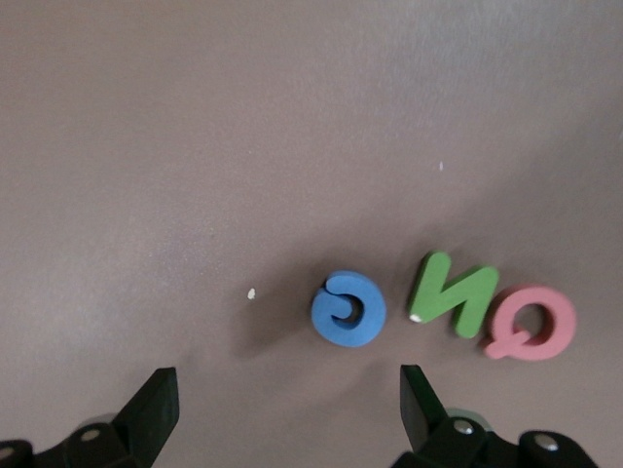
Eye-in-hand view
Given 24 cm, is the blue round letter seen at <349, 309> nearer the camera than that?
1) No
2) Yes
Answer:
2)
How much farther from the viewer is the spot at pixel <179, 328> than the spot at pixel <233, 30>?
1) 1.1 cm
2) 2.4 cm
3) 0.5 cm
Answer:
2)
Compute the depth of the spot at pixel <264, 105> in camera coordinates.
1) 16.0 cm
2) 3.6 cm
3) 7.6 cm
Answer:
1)
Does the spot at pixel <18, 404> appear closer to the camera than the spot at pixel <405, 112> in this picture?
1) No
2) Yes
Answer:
1)
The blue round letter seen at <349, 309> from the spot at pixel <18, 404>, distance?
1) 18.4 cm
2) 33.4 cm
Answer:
1)
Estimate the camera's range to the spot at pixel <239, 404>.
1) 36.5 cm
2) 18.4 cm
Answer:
2)
